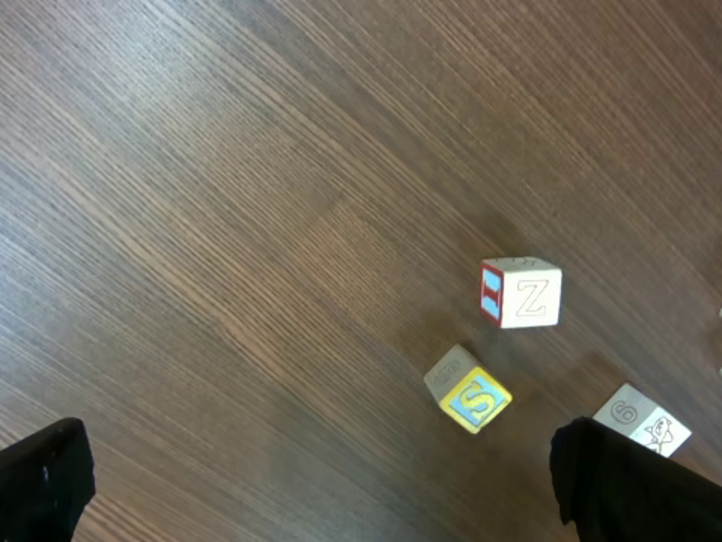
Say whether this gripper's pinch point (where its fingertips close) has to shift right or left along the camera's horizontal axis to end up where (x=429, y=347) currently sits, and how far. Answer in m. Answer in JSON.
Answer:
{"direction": "right", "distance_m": 0.045}

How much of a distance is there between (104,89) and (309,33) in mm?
102

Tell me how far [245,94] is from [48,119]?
0.095 meters

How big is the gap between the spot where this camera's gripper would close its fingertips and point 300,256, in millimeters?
171

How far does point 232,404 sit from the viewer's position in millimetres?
272

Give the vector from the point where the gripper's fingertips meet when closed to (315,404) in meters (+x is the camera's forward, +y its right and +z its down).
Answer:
(0.185, -0.020, 0.043)

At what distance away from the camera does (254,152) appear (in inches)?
9.57

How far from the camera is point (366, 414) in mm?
286

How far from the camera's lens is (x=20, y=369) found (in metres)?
0.251

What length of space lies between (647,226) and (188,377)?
27.1 cm

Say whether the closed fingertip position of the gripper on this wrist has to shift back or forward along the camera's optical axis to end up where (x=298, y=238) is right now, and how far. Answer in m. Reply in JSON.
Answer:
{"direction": "forward", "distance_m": 0.161}

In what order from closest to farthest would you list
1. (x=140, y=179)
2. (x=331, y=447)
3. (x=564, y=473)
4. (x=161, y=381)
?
1. (x=564, y=473)
2. (x=140, y=179)
3. (x=161, y=381)
4. (x=331, y=447)

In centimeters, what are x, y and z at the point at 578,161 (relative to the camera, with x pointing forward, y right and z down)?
(26.9, 11.7, -5.9)

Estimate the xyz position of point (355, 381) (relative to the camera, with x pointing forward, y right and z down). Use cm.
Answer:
(28.0, -0.3, 6.3)

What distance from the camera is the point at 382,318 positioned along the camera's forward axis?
274 millimetres

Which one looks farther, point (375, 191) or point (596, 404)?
point (596, 404)

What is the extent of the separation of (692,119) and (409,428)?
0.232 metres

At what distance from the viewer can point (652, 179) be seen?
0.278m

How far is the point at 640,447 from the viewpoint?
81 millimetres

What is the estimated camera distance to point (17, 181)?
0.752ft

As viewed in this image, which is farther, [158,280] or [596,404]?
[596,404]

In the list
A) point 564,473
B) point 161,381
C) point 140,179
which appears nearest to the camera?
point 564,473

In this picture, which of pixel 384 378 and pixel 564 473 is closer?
pixel 564 473

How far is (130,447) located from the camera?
0.270 meters

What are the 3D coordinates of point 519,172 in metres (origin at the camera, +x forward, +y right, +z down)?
(0.266, 0.084, -0.053)

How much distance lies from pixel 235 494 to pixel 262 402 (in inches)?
2.47

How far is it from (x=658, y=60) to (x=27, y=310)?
1.165 ft
